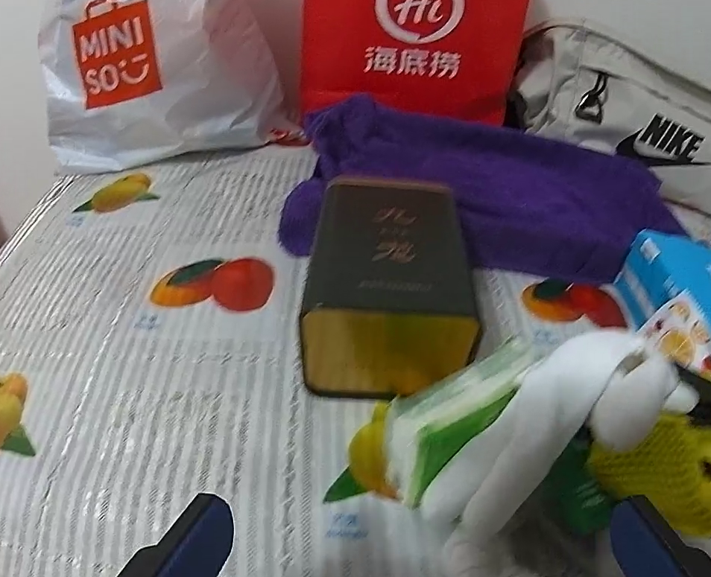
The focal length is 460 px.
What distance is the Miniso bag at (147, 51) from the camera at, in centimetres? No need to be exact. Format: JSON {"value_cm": 33}
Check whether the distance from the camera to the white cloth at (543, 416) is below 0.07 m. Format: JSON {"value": false}
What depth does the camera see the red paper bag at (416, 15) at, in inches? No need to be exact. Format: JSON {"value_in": 16}
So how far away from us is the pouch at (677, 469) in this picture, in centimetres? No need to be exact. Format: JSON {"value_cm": 11}
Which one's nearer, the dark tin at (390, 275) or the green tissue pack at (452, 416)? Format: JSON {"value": "green tissue pack"}
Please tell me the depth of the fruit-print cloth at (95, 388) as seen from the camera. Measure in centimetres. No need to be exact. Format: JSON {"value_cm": 22}
